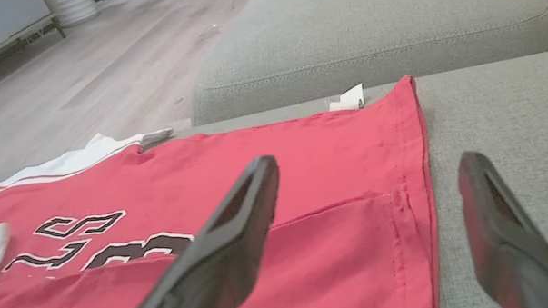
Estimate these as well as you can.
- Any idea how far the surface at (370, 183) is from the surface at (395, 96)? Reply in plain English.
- A straight line from the surface at (370, 183) to the surface at (395, 96) would be 0.094 metres long.
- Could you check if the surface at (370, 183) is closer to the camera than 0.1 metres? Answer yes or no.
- no
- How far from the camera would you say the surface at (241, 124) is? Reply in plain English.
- The picture puts the surface at (241, 124) at a depth of 0.471 metres.
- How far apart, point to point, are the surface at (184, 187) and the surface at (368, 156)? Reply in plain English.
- The surface at (184, 187) and the surface at (368, 156) sit about 0.138 metres from each other.
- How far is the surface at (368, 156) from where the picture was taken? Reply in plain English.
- The surface at (368, 156) is at a depth of 0.302 metres.
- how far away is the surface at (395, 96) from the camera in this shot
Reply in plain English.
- The range from the camera to the surface at (395, 96) is 0.335 metres.
